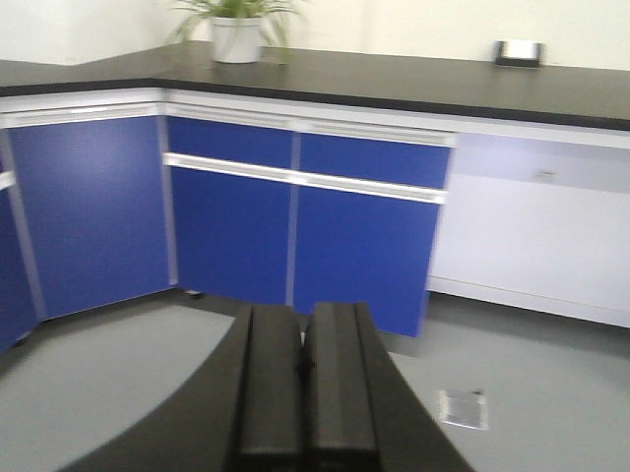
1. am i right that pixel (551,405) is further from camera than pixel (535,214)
No.
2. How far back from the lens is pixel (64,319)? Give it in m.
About 1.59m.
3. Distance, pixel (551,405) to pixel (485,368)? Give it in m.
About 0.19m.
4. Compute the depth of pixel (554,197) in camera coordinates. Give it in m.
About 1.48m.
